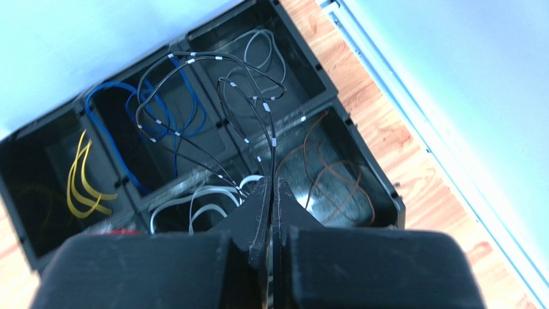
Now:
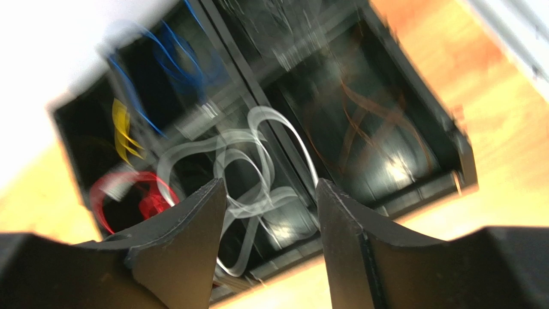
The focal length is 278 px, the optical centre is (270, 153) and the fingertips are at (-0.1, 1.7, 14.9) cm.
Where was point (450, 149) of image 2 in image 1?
[391, 210]
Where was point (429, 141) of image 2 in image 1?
[372, 201]
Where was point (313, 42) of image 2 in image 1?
[295, 118]
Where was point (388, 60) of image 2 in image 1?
[349, 141]
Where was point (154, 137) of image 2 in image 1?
[140, 196]
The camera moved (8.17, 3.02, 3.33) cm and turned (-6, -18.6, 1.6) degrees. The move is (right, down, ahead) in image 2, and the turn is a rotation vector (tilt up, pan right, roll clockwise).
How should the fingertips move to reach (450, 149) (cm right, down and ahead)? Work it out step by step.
Same point in image 1: (391, 210)
Lens distortion: small
With the camera's turn undone = (391, 210) rotated by (6, 18.6, -1.6) degrees = (519, 184)
Parallax in x = 519 - 450 = 69 px
Pixels from centre = 519 - 270 = 249 px
Depth = (focal length × move right - pixels from centre × move ahead) / parallax = (278 × 8.17 - 249 × 3.33) / 69 = (2271.26 - 829.17) / 69 = 1442.09 / 69 = 20.9 cm
Right of the camera ≈ 13.7 cm
Down from the camera ≈ -0.3 cm
From the fingertips = (right, down, depth) - fingertips = (13.7, -0.3, 20.9) - (-0.1, 1.7, 14.9) = (13.8, -2.0, 6.0) cm
Is that point where the fingertips would close? no
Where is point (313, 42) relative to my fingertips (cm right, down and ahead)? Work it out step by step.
Same point in image 1: (295, 118)
Lens distortion: small
With the camera's turn undone = (295, 118) rotated by (6, 18.6, -1.6) degrees = (392, 81)
Parallax in x = 392 - 313 = 79 px
Pixels from centre = 392 - 270 = 122 px
Depth = (focal length × move right - pixels from centre × move ahead) / parallax = (278 × 8.17 - 122 × 3.33) / 79 = (2271.26 - 406.26) / 79 = 1865 / 79 = 23.6 cm
Right of the camera = (x - centre x) × depth / focal length = (313 - 270) × 23.6 / 278 = 3.7 cm
Down from the camera = (y - centre y) × depth / focal length = (42 - 153) × 23.6 / 278 = -9.4 cm
From the fingertips = (right, down, depth) - fingertips = (3.7, -9.4, 23.6) - (-0.1, 1.7, 14.9) = (3.8, -11.1, 8.7) cm
Is that point where the fingertips would close? no
